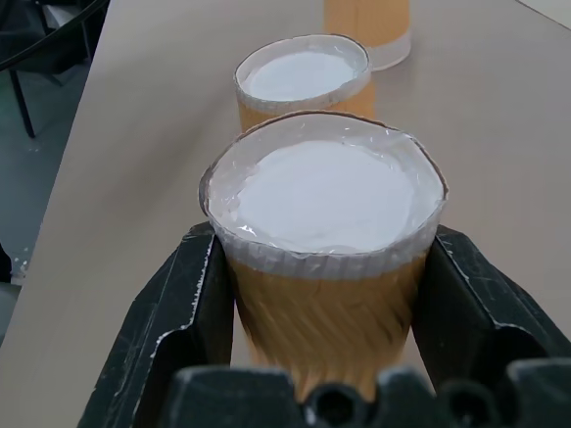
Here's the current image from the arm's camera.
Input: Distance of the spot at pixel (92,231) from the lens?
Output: 22.1 cm
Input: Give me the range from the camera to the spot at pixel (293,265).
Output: 6.9 cm
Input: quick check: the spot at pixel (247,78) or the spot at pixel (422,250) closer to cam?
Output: the spot at pixel (422,250)
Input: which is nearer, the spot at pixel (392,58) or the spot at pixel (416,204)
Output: the spot at pixel (416,204)
